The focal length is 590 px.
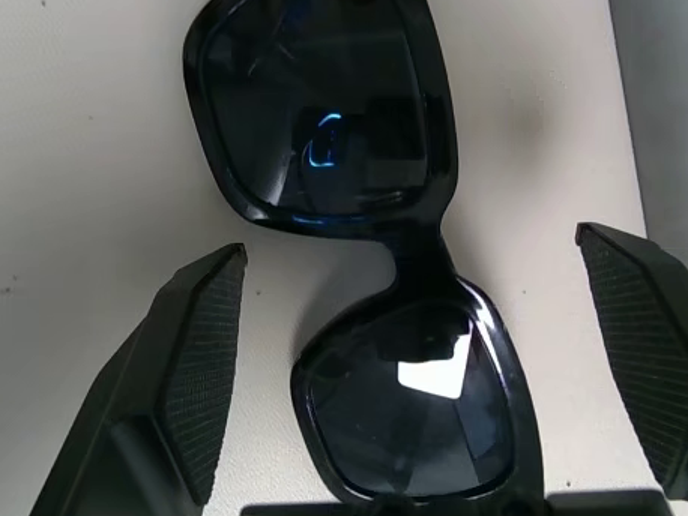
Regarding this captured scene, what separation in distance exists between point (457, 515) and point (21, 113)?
0.111 m

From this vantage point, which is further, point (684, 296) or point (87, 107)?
point (87, 107)

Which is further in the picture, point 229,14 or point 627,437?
point 627,437

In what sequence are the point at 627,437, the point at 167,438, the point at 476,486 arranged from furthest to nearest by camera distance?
the point at 627,437 > the point at 476,486 > the point at 167,438

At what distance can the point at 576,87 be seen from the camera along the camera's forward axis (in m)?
0.156

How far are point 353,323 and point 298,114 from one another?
0.048m

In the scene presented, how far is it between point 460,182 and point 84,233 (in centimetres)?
8.9

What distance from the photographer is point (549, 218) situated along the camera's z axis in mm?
158

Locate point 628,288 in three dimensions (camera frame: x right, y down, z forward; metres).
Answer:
(0.050, 0.005, 0.102)

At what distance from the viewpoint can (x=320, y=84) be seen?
4.92 inches

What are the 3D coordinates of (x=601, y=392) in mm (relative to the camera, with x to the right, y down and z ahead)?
(75, 39, 170)

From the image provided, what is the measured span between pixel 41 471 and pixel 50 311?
34 millimetres

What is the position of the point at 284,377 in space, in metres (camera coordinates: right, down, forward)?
(-0.014, 0.028, 0.143)

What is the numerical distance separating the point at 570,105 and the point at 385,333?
0.081 m

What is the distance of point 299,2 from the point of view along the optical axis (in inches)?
4.79

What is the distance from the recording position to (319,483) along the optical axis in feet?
0.489

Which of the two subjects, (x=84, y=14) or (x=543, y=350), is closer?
(x=84, y=14)

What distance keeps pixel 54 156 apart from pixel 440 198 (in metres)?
0.082

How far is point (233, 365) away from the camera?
11.7 centimetres

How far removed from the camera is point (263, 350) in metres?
0.140

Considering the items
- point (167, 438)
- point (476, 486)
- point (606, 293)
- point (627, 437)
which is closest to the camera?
point (167, 438)

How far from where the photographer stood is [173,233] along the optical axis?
131mm

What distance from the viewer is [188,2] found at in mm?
126
